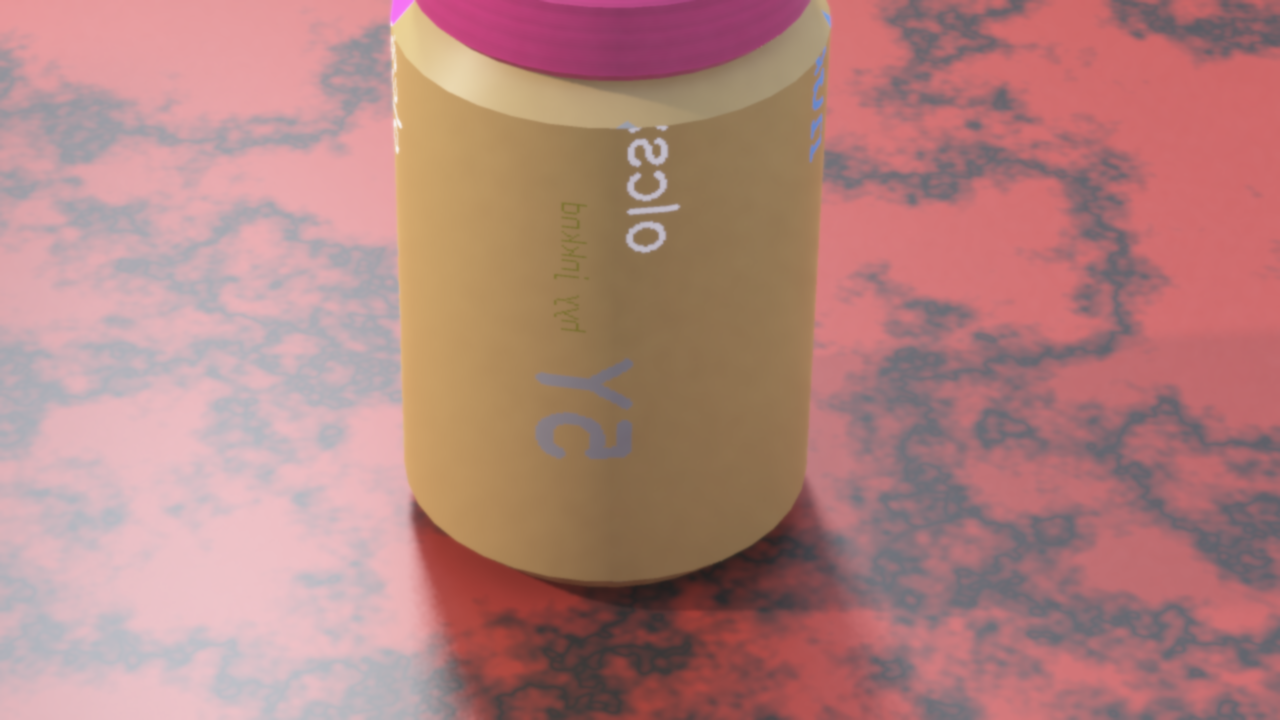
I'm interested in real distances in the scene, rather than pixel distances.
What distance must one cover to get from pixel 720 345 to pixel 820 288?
0.100 metres

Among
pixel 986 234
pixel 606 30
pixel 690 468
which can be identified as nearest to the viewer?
pixel 606 30

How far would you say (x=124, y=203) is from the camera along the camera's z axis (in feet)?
2.046

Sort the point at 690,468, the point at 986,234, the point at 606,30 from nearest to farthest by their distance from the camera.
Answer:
the point at 606,30 → the point at 690,468 → the point at 986,234

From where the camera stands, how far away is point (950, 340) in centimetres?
59.2

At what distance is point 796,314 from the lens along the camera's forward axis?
519 millimetres

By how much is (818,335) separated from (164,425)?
0.114 meters

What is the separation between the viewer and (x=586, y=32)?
1.554ft

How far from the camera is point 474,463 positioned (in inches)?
20.56

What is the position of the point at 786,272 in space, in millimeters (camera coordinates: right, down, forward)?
(22, -13, 510)

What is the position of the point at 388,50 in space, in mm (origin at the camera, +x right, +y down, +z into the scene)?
(-50, -61, 671)

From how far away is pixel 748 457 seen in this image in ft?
1.718

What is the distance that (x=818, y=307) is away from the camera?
1.968ft

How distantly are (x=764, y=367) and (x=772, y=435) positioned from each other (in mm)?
15

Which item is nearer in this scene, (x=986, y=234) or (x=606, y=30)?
(x=606, y=30)

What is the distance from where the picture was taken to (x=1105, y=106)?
2.157 feet

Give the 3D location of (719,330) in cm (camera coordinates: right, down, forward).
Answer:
(1.2, -0.4, 50.5)

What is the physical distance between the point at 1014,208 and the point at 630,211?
0.157 m

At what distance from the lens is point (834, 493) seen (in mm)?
556

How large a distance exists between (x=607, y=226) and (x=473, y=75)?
0.095ft

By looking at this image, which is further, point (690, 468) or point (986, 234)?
point (986, 234)

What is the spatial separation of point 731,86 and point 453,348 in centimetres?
6.2

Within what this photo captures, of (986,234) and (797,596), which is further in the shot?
(986,234)
